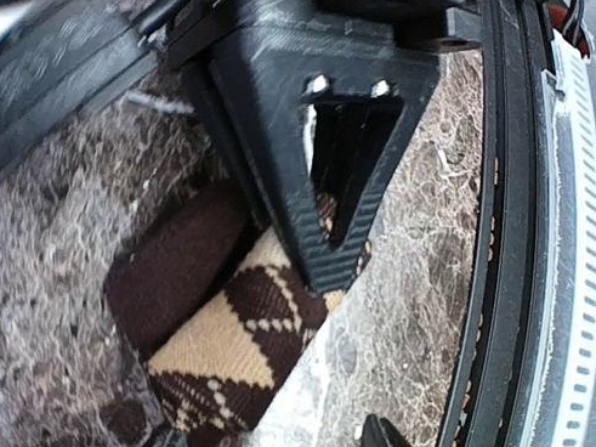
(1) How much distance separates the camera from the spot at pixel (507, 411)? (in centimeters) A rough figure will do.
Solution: 18 cm
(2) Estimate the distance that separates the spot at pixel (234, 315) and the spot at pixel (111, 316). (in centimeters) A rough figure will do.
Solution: 5 cm
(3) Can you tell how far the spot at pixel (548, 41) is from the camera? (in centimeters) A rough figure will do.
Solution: 28 cm
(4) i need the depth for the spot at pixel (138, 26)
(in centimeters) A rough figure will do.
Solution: 9 cm
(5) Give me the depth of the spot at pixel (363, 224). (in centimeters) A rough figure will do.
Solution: 13 cm
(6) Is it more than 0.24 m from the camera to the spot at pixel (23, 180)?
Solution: No
